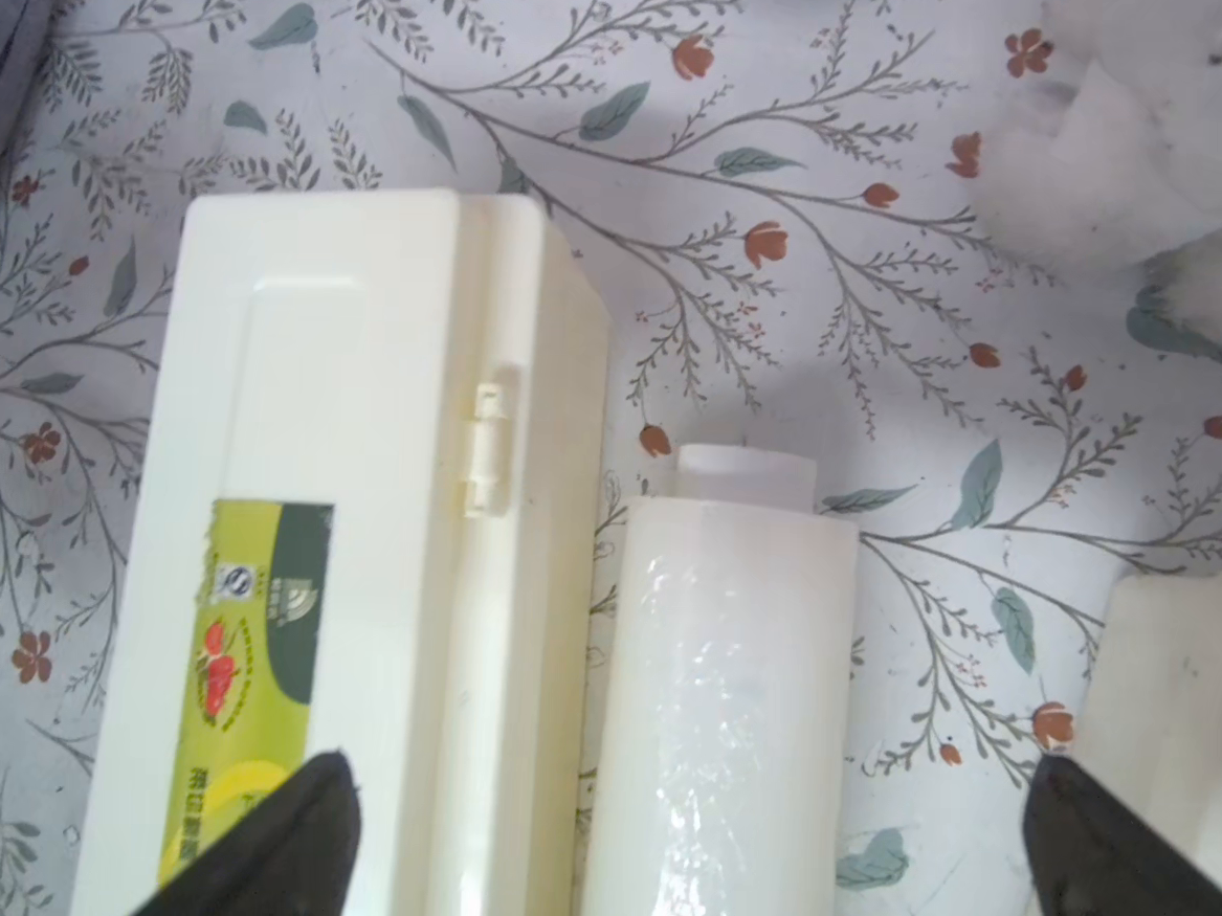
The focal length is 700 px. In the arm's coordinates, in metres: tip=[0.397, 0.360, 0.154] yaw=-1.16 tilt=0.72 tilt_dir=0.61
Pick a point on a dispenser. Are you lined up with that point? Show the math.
Dispenser: pixel (370, 439)
Spot straight below the gripper: (751, 707)
Gap right in the picture ≈ -0.081 m
Gap up in the picture ≈ 0.056 m
Picture right, in the arm's axes = (cos(yaw), sin(yaw)) = (cos(-1.16), sin(-1.16)) = (0.399, -0.917)
Picture up, in the arm's axes = (-sin(yaw), cos(yaw)) = (0.917, 0.399)
Move = gap right × picture right + gap up × picture up = -0.081 × (0.399, -0.917) + 0.056 × (0.917, 0.399) = (0.019, 0.097) m
Target = tip + move = (0.397, 0.360) + (0.019, 0.097) = (0.416, 0.457) m
Distance to move = √(0.019² + 0.097²) = 0.099 m
Lined up (within 0.02 m)? 0.099 ≥ 0.02, so no
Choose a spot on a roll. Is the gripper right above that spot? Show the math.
Roll: pixel (718, 709)
Spot straight below the gripper: (751, 707)
Gap right in the picture ≈ -0.008 m
Gap up in the picture ≈ 0.000 m
Picture right, in the arm's axes = (cos(yaw), sin(yaw)) = (cos(-1.16), sin(-1.16)) = (0.399, -0.917)
Picture up, in the arm's axes = (-sin(yaw), cos(yaw)) = (0.917, 0.399)
Move = gap right × picture right + gap up × picture up = -0.008 × (0.399, -0.917) + 0.000 × (0.917, 0.399) = (-0.003, 0.007) m
Target = tip + move = (0.397, 0.360) + (-0.003, 0.007) = (0.394, 0.367) m
Distance to move = √((-0.003)² + 0.007²) = 0.008 m
Lined up (within 0.02 m)? 0.008 < 0.02, so yes
